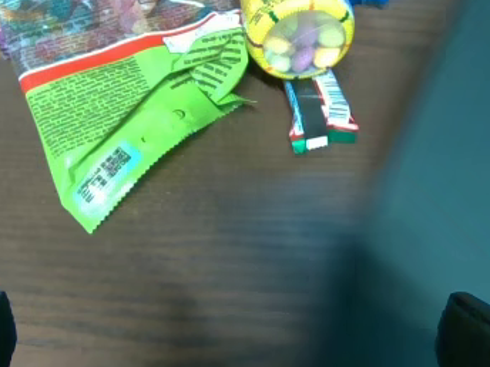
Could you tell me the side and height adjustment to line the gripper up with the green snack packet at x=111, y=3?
Translate 2.4 inches left and 1.3 inches up.
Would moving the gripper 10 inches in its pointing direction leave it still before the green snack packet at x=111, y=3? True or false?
false
